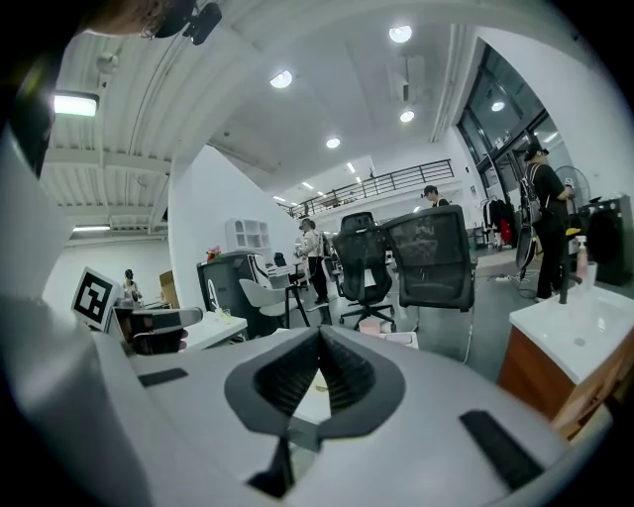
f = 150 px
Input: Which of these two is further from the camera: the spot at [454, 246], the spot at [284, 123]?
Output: the spot at [284, 123]
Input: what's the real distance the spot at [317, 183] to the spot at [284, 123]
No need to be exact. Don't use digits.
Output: three hundred thirty centimetres
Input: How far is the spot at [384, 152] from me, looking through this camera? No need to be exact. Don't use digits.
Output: five hundred thirty-nine centimetres
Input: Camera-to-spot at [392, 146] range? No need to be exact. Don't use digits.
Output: five hundred thirteen centimetres
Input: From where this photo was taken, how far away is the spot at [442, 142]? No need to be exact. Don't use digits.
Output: four hundred fourteen centimetres
